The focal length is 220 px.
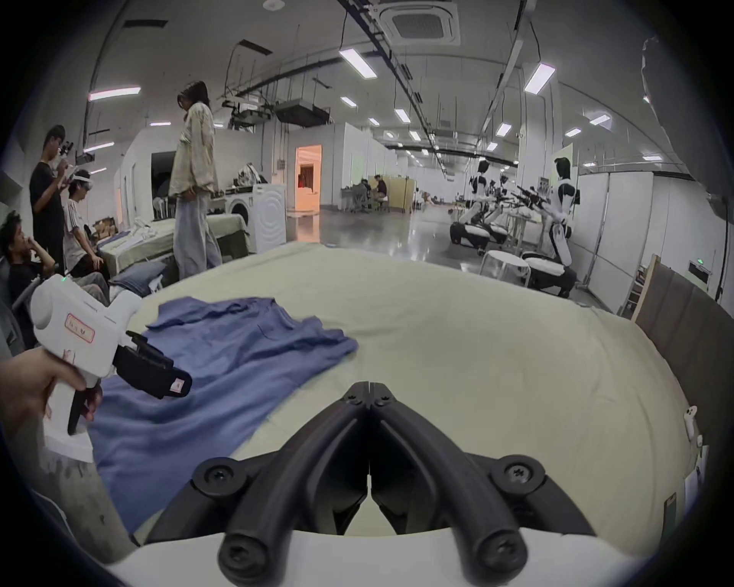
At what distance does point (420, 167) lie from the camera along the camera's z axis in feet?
21.887

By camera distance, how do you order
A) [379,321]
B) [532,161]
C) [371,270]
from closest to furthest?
[379,321], [371,270], [532,161]

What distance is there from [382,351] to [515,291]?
671mm

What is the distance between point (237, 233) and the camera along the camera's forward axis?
1677 mm

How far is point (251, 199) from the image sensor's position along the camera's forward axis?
6.850 ft

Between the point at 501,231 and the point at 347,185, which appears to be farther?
the point at 347,185

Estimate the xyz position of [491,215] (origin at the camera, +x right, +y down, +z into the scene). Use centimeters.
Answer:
(276.2, -173.6, 412.8)

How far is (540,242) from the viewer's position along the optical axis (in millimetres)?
3737

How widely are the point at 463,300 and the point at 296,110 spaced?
704.7 cm

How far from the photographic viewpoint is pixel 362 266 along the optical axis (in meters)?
0.836

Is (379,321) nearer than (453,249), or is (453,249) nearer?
(379,321)

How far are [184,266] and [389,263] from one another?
1.282 metres

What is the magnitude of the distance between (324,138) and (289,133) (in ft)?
5.014

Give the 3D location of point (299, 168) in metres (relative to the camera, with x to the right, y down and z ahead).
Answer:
(-2.428, -4.492, 6.748)

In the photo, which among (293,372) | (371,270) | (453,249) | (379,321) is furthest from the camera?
(453,249)

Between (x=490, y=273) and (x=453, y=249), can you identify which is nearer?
(x=490, y=273)

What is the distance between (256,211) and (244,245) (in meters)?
0.634

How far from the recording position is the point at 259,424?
0.242 meters

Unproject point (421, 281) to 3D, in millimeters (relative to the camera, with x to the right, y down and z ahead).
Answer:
(191, -45, 749)

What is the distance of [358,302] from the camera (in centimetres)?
57.5

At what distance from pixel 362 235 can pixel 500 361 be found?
3670 millimetres

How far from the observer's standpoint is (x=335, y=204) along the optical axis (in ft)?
22.760

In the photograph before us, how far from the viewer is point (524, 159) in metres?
3.874
